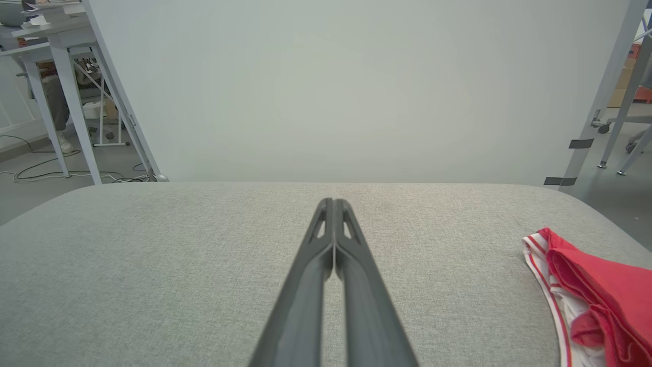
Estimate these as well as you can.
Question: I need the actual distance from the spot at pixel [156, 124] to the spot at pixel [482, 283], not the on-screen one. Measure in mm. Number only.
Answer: 915

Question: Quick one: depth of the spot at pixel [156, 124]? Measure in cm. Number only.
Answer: 77.5

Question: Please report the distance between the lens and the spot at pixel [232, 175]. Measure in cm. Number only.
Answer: 80.2

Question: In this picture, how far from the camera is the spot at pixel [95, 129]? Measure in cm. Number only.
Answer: 226.8

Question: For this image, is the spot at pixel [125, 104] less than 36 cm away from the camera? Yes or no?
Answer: no

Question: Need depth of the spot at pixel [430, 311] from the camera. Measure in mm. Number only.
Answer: 234

